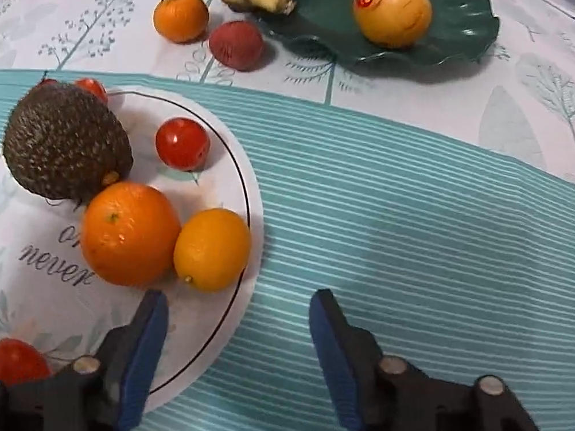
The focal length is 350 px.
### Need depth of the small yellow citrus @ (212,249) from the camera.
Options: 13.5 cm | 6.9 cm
13.5 cm

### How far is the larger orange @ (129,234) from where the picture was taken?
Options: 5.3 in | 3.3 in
5.3 in

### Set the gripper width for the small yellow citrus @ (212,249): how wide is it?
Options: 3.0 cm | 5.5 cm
3.0 cm

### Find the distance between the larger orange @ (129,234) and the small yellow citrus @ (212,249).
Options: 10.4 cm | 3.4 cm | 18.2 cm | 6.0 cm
3.4 cm

